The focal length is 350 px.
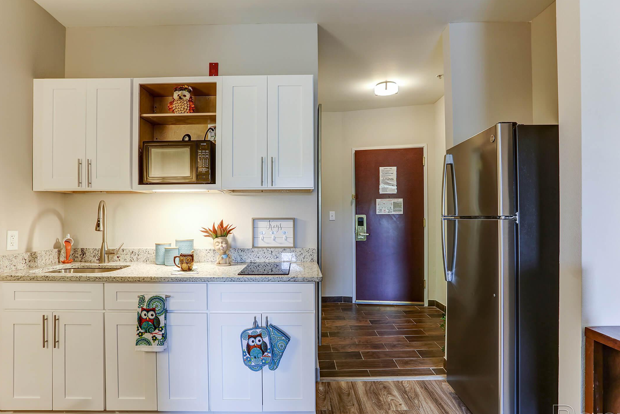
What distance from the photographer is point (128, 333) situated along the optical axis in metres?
1.92

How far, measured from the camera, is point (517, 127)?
1740 millimetres

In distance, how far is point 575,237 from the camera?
1271 millimetres

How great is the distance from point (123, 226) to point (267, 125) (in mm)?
1318

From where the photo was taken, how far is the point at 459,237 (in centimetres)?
218

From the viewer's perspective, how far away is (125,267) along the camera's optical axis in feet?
7.53

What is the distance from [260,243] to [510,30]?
7.96 feet

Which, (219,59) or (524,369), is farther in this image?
(219,59)

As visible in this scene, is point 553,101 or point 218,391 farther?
point 553,101

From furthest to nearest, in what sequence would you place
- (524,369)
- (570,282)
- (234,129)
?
(234,129) > (524,369) > (570,282)

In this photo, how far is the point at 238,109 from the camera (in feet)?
7.38

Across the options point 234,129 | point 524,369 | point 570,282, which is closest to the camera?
point 570,282

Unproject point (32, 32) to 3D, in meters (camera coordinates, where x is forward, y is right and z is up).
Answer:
(2.26, -1.81, 1.14)

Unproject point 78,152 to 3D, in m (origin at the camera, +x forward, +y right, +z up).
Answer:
(2.22, -1.49, 0.35)

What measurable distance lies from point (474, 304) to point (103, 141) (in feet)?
8.13

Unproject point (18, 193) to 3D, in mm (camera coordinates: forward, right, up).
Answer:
(2125, -1813, 84)

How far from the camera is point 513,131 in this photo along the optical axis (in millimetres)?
1740

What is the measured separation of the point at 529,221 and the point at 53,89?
2894mm

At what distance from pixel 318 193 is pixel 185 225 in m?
1.01

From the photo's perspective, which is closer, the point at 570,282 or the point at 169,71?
the point at 570,282

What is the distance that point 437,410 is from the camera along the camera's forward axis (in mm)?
2133

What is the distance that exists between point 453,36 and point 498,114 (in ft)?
2.21

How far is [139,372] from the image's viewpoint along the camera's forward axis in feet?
6.29
